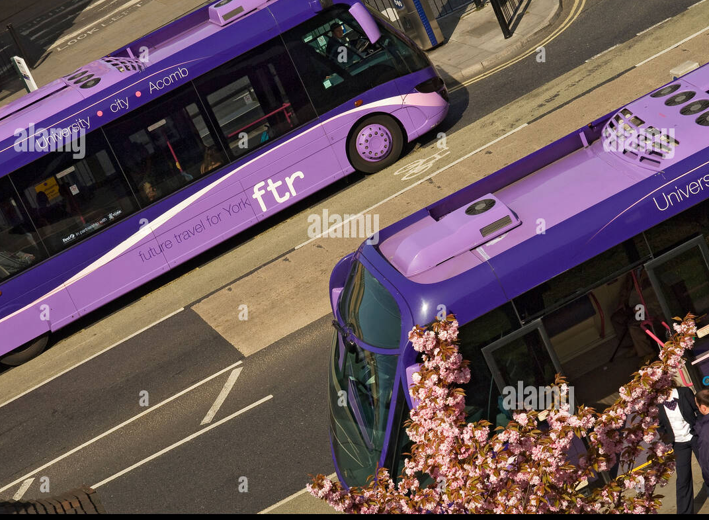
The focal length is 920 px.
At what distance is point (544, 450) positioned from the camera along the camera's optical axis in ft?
20.9

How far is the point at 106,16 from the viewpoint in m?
31.5

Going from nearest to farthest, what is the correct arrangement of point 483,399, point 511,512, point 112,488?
1. point 511,512
2. point 483,399
3. point 112,488

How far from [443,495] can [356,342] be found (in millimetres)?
2166

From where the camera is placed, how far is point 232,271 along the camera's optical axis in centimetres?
1524

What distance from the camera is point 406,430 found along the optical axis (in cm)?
699

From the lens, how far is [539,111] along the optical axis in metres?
16.0

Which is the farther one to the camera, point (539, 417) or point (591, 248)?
point (591, 248)

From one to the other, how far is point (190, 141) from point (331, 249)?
2932 mm

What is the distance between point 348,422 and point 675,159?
12.3 ft

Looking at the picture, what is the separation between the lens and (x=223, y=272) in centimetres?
1534

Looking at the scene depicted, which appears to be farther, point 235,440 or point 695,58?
point 695,58

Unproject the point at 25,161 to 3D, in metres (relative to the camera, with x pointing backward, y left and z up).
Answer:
(-14.30, 5.13, 1.53)

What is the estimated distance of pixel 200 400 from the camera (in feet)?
40.6

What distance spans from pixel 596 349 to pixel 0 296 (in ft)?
33.5

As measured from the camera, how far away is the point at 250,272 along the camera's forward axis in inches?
589

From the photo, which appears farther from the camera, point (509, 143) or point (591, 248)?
point (509, 143)

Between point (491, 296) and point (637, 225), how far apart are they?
56.1 inches

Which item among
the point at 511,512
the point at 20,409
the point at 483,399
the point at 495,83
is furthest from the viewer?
the point at 495,83

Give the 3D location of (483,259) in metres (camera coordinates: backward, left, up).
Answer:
(-7.77, -1.09, 0.00)

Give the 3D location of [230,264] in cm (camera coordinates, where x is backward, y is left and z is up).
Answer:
(-1551, 209, -7)

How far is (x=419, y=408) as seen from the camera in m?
6.70

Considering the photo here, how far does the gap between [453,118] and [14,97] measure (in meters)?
16.3
